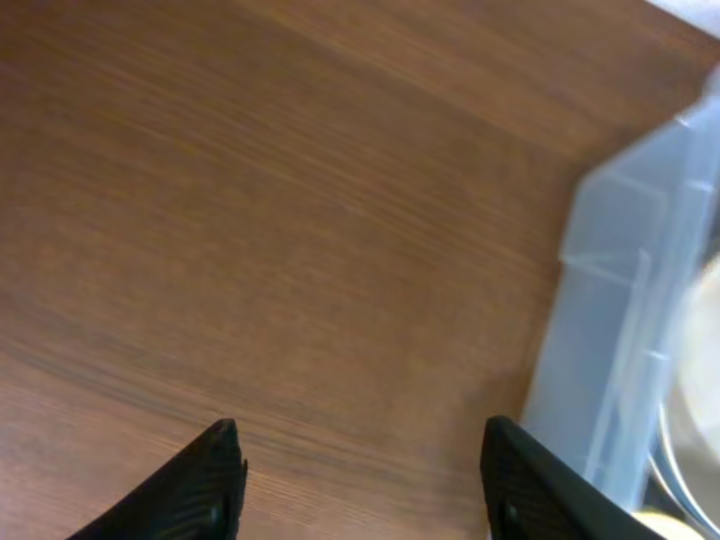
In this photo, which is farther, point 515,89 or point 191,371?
point 515,89

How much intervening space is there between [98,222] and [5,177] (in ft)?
0.20

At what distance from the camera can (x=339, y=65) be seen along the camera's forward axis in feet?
1.10

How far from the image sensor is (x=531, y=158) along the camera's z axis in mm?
352

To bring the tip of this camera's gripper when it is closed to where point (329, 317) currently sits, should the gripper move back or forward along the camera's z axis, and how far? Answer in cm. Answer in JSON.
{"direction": "forward", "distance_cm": 22.8}

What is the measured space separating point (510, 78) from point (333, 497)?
31.8cm

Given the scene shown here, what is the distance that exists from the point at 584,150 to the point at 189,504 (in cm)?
36.9

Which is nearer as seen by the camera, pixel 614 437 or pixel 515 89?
pixel 614 437

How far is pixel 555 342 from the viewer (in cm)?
32.8

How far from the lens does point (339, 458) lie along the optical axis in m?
0.32

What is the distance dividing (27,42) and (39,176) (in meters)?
0.09

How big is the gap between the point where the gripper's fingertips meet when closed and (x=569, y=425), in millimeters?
217

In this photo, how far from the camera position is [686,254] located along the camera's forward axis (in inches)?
8.49

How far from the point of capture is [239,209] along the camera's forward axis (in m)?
0.32

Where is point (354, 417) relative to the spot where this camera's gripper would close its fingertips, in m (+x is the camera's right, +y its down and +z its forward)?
(-0.004, 0.063, 0.226)

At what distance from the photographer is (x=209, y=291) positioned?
0.31 m

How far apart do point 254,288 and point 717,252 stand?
0.966 ft

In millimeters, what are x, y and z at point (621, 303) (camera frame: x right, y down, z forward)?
(137, 18, 252)

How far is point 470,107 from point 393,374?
19.6cm

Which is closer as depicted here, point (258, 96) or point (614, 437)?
point (614, 437)

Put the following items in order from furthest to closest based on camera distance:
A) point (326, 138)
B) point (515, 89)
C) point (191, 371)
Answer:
1. point (515, 89)
2. point (326, 138)
3. point (191, 371)

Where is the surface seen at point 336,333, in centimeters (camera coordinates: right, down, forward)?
(-1.5, 4.2, 32.3)

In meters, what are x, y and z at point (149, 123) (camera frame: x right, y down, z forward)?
(-0.136, -0.095, 0.316)

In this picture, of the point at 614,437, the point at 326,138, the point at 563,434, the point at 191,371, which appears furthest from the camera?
the point at 326,138

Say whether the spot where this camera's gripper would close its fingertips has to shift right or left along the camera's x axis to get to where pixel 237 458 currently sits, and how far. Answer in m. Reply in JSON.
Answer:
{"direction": "left", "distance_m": 0.024}

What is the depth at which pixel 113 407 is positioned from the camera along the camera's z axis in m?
0.30

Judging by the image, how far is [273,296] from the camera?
31.9 cm
